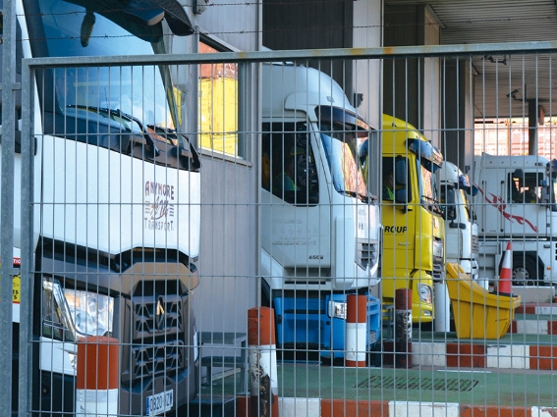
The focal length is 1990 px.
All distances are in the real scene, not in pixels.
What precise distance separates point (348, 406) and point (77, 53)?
3.00 m

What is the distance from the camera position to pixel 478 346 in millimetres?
16276

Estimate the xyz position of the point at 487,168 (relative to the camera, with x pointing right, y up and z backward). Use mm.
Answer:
(3692, 711, -35185)

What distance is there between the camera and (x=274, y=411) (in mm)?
11290

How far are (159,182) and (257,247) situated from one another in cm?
282

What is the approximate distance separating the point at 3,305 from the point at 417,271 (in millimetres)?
13294

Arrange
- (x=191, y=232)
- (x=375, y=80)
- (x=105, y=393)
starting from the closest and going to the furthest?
(x=105, y=393) < (x=191, y=232) < (x=375, y=80)

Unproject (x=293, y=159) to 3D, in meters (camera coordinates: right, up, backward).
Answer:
(0.13, 0.45, -18.19)

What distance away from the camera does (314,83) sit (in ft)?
66.0

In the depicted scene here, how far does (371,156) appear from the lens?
21.8 metres

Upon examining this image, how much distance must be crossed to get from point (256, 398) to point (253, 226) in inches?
308

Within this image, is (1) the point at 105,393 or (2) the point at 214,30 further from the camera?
(2) the point at 214,30

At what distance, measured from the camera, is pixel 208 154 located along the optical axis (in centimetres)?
1720

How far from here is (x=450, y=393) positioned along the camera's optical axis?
13660mm

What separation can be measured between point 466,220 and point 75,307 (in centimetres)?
2032

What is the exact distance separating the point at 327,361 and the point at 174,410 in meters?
3.43

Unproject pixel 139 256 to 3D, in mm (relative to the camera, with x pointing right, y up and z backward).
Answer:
(-715, -248, -10264)

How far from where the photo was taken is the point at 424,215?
23888 mm

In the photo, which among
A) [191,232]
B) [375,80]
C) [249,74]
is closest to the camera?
[191,232]

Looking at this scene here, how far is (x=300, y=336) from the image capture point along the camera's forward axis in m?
18.9

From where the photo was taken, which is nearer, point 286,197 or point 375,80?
point 286,197

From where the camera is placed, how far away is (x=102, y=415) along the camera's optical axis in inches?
365
